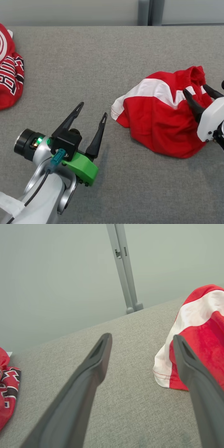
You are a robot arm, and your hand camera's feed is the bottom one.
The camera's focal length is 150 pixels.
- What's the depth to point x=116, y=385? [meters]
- About 0.224 meters
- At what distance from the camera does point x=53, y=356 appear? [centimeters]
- About 33.1 centimeters
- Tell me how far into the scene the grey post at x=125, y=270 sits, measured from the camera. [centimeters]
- About 63.9 centimeters
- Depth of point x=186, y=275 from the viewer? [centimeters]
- About 71.6 centimeters
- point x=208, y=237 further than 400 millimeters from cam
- Yes
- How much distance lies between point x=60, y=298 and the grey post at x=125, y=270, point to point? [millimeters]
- About 290 millimeters
